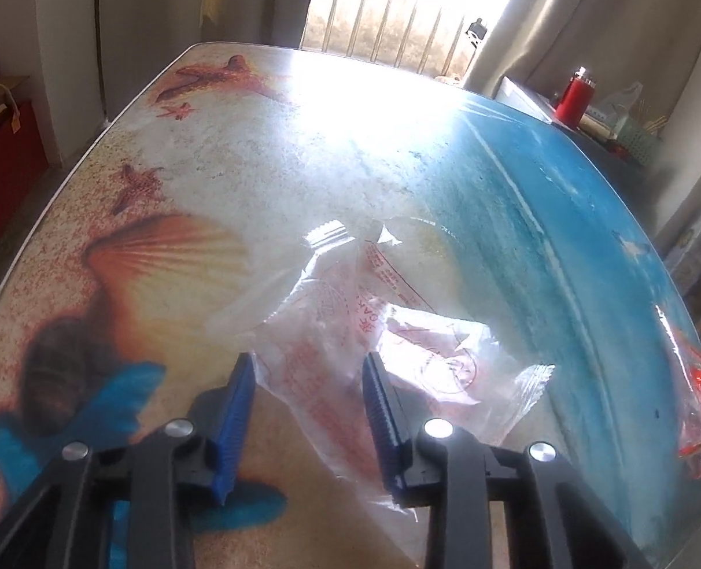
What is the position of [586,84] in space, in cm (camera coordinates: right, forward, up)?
(70.9, 74.5, 56.5)

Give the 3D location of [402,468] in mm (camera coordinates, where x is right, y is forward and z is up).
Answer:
(13, 76, -44)

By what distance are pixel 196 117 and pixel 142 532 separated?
0.923 ft

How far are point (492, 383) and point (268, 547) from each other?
12.1 centimetres

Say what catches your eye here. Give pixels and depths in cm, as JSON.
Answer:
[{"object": "beach-print table", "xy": [205, 167], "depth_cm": 20.6}]

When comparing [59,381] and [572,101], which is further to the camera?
[572,101]

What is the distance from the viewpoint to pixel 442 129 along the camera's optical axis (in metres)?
0.33

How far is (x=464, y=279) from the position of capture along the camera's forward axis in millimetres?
201

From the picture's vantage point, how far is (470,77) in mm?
1153

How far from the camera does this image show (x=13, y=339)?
106 mm

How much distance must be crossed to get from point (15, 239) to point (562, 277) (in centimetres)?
118.4

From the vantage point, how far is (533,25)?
0.87 meters

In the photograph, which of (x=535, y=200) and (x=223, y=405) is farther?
(x=535, y=200)

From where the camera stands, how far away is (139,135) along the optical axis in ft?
0.70

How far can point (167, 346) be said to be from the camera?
0.435 feet

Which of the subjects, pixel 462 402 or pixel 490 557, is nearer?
pixel 490 557

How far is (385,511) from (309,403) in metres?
0.05

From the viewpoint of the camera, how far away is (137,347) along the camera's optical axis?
12.8 cm
